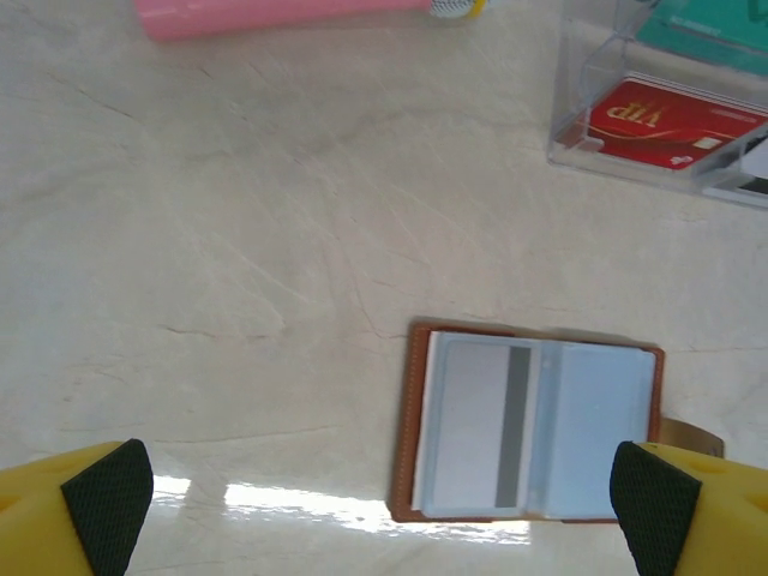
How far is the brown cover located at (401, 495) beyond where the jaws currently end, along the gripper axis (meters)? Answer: 0.103 meters more.
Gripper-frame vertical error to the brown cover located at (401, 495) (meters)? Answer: It's 0.129 meters down in the gripper's frame.
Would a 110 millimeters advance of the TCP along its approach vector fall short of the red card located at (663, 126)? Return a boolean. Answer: true
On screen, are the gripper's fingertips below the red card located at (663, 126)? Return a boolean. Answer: True.
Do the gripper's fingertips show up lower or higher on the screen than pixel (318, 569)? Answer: In the image, the gripper's fingertips appear higher than pixel (318, 569).
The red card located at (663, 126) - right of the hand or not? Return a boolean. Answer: true
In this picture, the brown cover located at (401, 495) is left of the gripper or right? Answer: Hmm, right.
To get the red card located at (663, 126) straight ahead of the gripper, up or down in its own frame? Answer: Move the gripper up.
